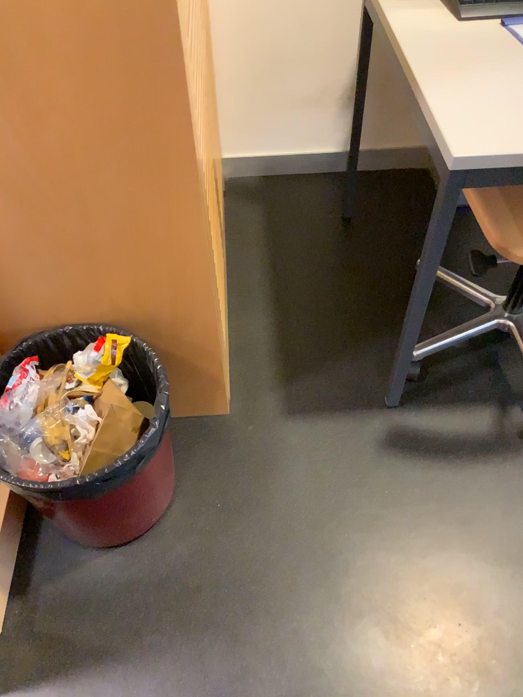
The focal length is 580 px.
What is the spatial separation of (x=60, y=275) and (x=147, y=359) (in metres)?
0.24

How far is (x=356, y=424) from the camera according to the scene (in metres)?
1.45

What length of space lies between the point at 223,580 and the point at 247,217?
1.20 m

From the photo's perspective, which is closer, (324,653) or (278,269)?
(324,653)

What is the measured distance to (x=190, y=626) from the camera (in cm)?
116

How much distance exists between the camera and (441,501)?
131 cm

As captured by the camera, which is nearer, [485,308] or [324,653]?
[324,653]

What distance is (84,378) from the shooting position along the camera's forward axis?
1135mm

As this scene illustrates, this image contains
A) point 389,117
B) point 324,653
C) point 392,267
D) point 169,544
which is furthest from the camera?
point 389,117

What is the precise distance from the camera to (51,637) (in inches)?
45.4

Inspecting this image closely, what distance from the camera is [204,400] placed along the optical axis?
1441 millimetres

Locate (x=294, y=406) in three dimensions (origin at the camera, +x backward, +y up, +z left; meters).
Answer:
(-1.49, -0.17, -0.09)

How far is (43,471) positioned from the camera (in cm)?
108

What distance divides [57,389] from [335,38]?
1360mm

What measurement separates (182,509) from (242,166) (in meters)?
1.29

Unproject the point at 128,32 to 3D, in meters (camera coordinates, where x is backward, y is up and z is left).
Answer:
(-0.76, 0.41, 0.17)

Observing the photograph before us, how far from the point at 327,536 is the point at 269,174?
1347mm

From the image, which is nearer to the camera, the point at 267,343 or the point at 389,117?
the point at 267,343

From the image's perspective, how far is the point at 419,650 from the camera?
1.12 m

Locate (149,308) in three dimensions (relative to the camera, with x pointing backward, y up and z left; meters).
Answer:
(-1.17, 0.07, 0.22)

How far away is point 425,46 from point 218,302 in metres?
0.66

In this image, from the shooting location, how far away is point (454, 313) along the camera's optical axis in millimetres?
1647

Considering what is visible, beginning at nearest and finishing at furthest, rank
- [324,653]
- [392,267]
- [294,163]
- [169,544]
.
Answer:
[324,653]
[169,544]
[392,267]
[294,163]
